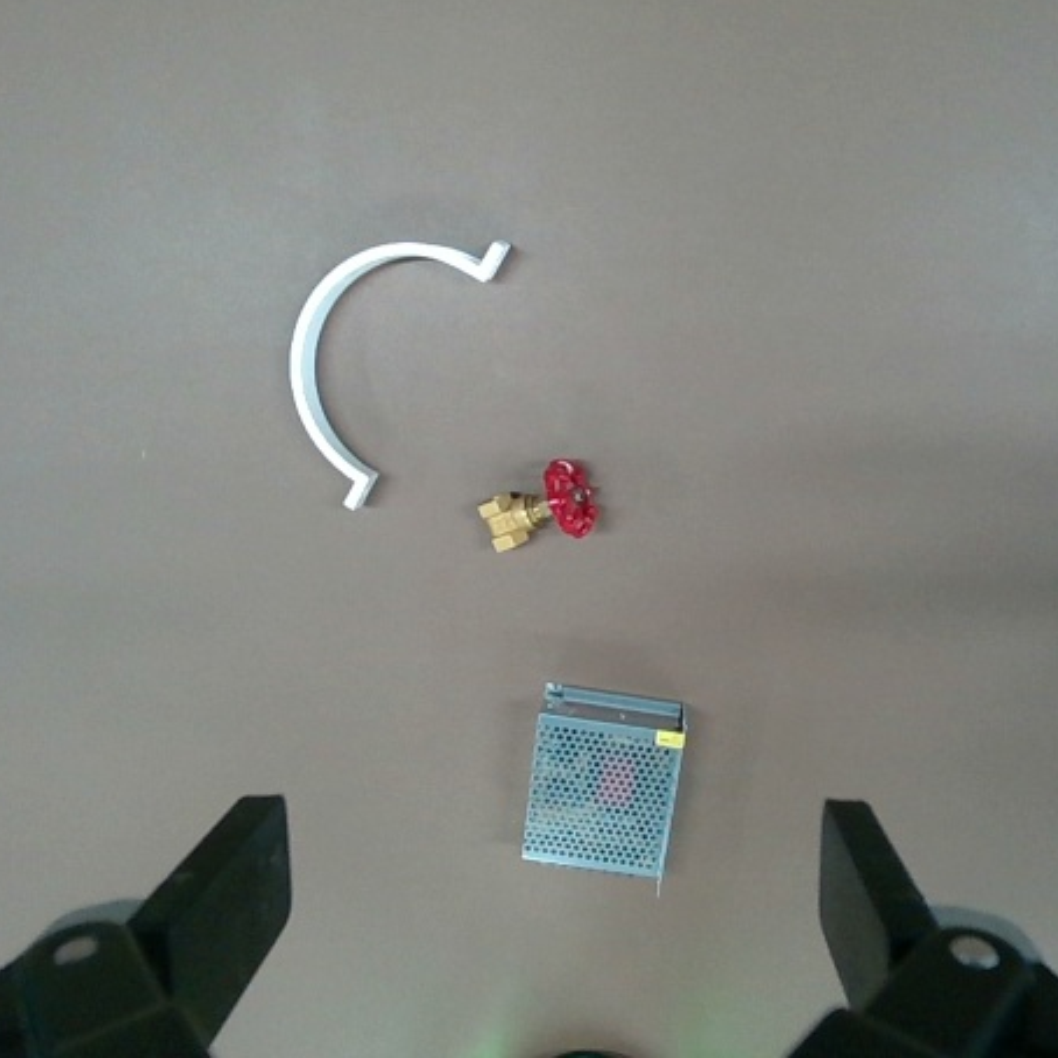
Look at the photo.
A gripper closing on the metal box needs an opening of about 98 mm.
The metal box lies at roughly 610 mm from the camera.
